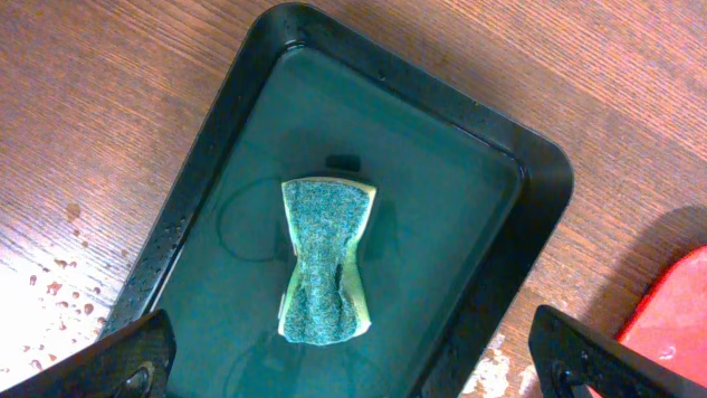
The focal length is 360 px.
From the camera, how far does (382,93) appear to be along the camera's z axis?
8.85 inches

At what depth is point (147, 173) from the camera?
22.6 centimetres

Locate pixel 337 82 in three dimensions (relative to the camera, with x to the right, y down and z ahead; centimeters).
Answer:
(-1.0, -7.2, 22.4)

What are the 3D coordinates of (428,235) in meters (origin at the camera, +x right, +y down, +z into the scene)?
(0.048, 0.023, 0.233)

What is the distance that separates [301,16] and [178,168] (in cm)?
11.8

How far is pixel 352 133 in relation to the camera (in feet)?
0.74

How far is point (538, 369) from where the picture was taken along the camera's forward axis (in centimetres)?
9.2

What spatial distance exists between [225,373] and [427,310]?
0.451ft

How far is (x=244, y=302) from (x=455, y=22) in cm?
22.2

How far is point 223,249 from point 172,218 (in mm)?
40

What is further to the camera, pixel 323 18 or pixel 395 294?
pixel 395 294

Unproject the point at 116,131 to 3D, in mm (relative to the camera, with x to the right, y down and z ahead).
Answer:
(-146, -42, 223)

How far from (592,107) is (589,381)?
219 mm

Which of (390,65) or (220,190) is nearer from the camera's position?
(390,65)

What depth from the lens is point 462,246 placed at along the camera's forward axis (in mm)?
234

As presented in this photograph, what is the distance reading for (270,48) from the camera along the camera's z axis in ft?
0.68

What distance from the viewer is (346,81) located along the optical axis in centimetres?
22.4

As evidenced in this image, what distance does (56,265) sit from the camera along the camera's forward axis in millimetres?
227

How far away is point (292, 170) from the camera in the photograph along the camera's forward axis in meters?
0.23

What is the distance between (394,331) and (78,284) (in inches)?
8.03

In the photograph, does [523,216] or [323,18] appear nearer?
[323,18]
